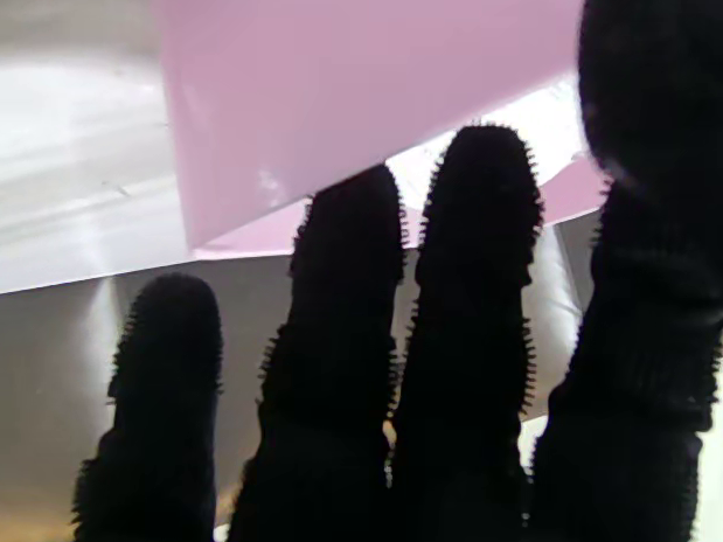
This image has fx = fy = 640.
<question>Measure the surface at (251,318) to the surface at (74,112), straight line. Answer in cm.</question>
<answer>Roughly 28.6 centimetres</answer>
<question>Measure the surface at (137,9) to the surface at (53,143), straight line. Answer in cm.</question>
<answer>Roughly 8.4 centimetres</answer>
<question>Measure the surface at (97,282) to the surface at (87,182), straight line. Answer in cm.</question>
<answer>Roughly 20.6 centimetres</answer>
